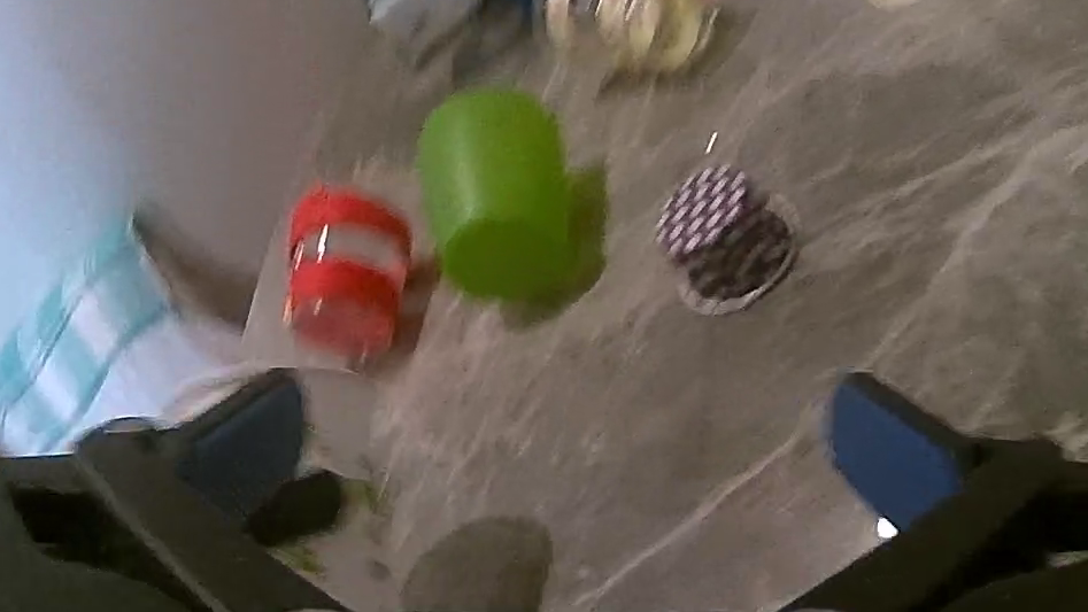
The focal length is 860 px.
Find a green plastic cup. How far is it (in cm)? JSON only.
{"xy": [493, 160], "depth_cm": 36.6}
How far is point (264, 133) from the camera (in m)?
0.898
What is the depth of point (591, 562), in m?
0.258
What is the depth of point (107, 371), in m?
0.883
